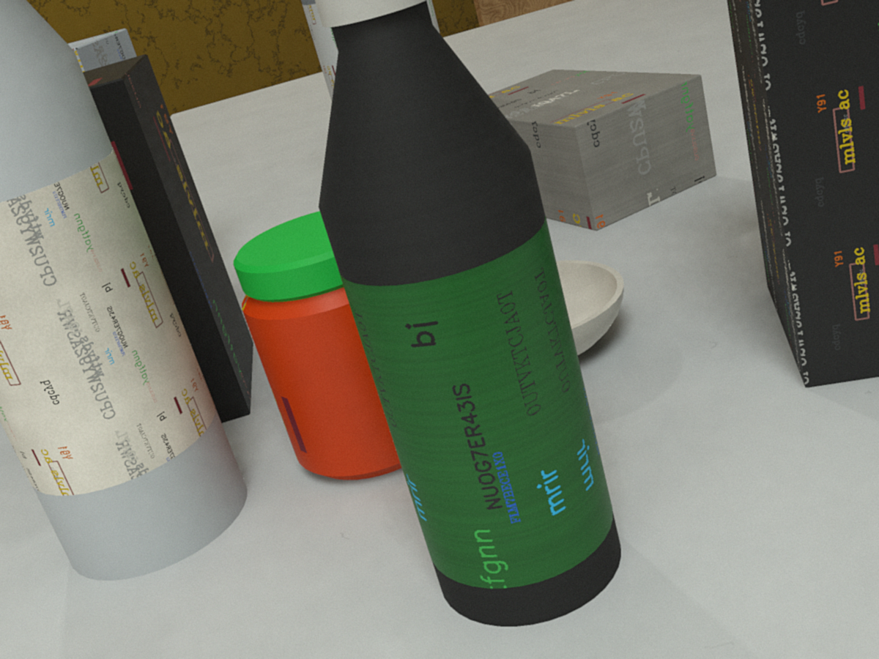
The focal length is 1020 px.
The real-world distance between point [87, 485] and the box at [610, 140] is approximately 357 millimetres.
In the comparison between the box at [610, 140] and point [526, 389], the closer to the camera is point [526, 389].
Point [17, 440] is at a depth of 375 millimetres.
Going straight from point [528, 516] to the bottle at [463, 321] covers 64 millimetres.
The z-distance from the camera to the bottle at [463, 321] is 268 millimetres.
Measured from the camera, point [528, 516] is 293 millimetres away.
